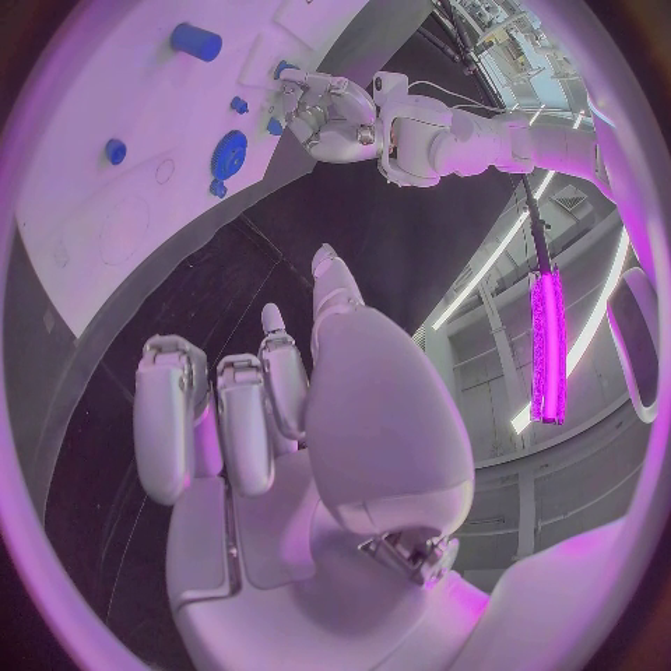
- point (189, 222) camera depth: 0.219 metres.
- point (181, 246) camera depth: 0.235 metres.
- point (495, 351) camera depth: 2.050 metres.
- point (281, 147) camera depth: 0.323 metres.
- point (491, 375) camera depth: 2.049 metres.
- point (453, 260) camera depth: 1.112 metres.
